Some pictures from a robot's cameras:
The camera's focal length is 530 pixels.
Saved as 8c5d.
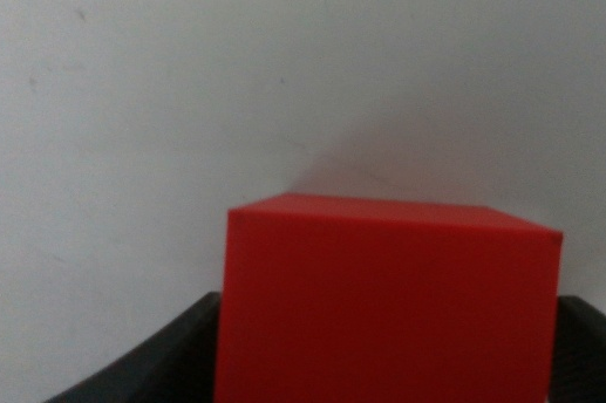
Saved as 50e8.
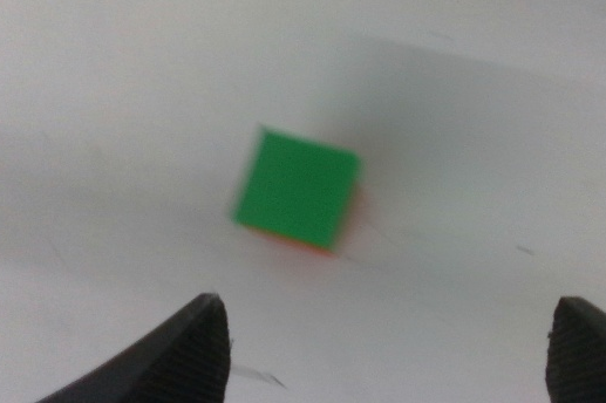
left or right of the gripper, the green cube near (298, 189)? left
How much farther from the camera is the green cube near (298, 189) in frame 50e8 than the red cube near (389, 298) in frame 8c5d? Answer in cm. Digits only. 16
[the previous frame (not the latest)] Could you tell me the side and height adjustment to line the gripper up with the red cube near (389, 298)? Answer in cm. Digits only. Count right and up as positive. [0, 2]
